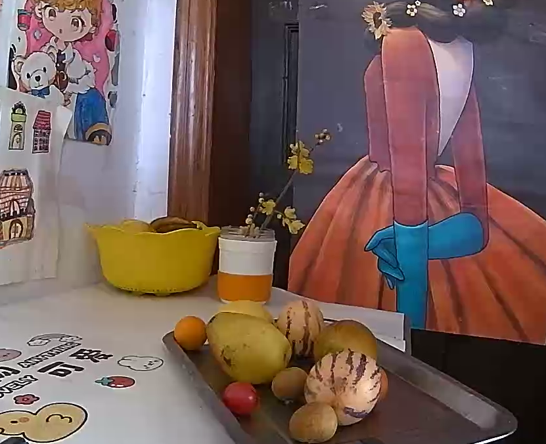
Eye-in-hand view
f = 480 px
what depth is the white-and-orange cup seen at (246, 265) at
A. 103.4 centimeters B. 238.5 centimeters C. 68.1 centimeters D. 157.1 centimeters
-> C. 68.1 centimeters
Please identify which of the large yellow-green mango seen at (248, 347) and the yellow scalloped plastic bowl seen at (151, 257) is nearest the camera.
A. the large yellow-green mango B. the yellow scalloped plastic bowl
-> A. the large yellow-green mango
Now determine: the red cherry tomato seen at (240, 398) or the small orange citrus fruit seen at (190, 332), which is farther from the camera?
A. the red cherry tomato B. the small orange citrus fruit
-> B. the small orange citrus fruit
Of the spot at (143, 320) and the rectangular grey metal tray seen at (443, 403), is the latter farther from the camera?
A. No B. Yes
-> A. No
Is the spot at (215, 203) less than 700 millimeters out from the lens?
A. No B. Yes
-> A. No
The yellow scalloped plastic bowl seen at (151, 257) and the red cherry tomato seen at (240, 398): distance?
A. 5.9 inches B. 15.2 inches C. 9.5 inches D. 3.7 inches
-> B. 15.2 inches
